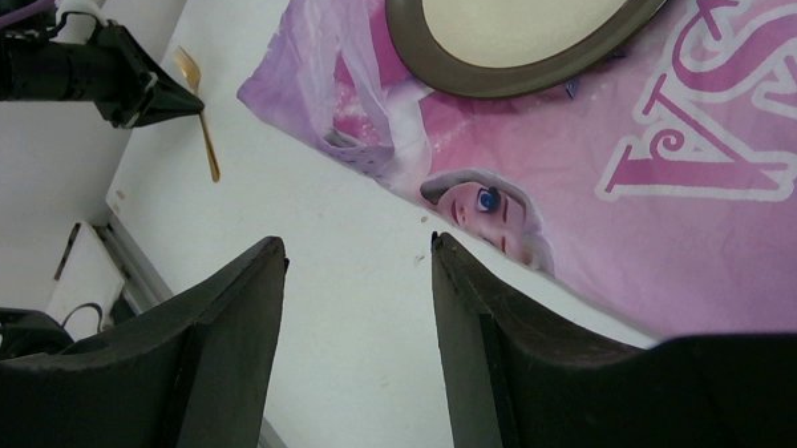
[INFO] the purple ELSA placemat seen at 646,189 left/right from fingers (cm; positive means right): +14
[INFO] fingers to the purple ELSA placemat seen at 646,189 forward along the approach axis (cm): 8
